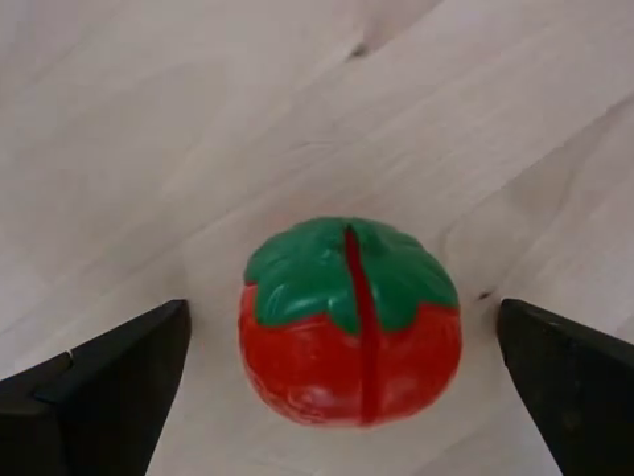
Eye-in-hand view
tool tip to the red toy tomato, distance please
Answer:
The gap is 4.0cm.
